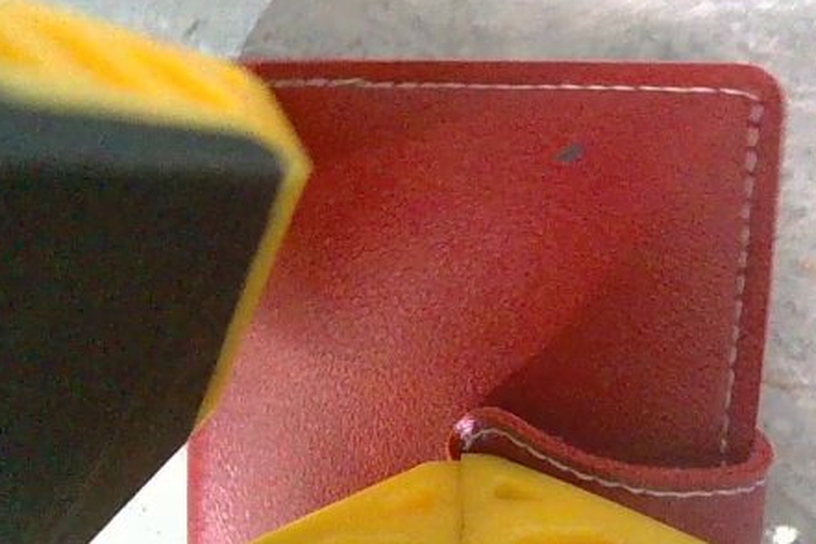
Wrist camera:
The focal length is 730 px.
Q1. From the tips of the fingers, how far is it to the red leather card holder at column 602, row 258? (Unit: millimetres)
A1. The red leather card holder at column 602, row 258 is 35 mm away.

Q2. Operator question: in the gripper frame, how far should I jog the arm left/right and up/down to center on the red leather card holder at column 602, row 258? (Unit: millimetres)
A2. The sideways and vertical offset from the gripper's axis to the red leather card holder at column 602, row 258 is 18 mm right and 28 mm up.

